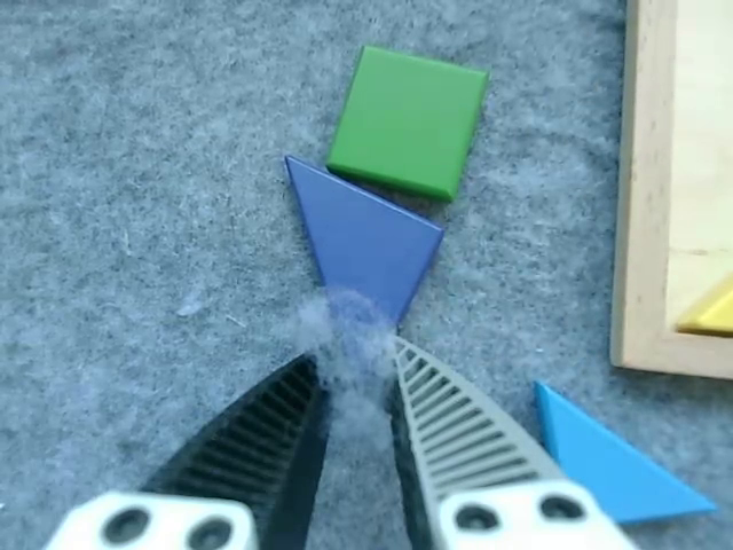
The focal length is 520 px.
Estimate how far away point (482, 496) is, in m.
0.073
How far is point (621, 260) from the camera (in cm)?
12.5
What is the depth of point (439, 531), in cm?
6.9
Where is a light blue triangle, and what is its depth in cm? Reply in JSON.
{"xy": [607, 462], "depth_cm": 11.7}
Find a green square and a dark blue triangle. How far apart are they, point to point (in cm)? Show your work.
Green square: at (407, 118), depth ≈ 13.3 cm
Dark blue triangle: at (368, 243), depth ≈ 13.0 cm
Difference in the image plane ≈ 3.4 cm
Depth difference = 13.3 − 13.0 = 0.3 cm
Straight-line distance = √(difference in the image plane² + depth difference²) = √(3.4² + 0.3²) = 3.4 cm
